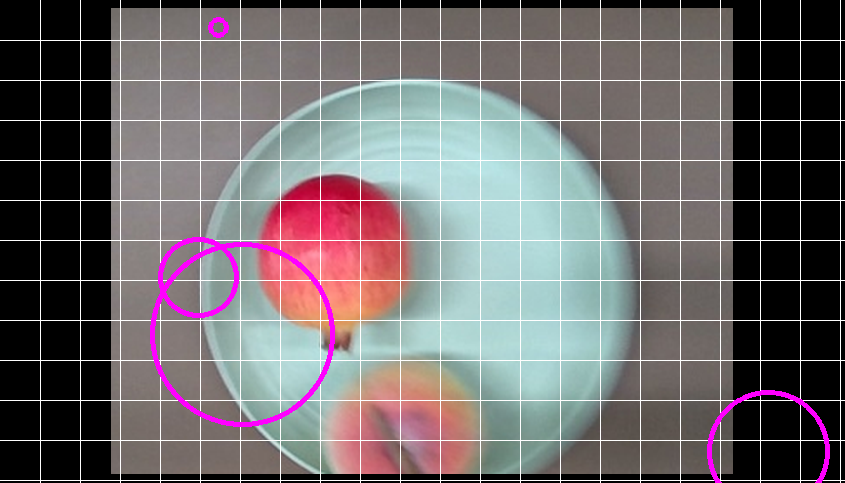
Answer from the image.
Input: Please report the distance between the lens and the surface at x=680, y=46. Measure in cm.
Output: 35.8 centimeters
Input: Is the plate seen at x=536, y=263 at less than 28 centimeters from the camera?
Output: No
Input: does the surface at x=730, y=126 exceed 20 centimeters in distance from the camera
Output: Yes
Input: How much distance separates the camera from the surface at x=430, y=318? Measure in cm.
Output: 37.7 centimeters
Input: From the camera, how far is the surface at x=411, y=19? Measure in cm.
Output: 37.1 centimeters
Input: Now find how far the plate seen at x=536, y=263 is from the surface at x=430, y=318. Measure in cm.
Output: 6.5 centimeters
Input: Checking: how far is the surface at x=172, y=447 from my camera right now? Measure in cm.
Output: 40.3 centimeters
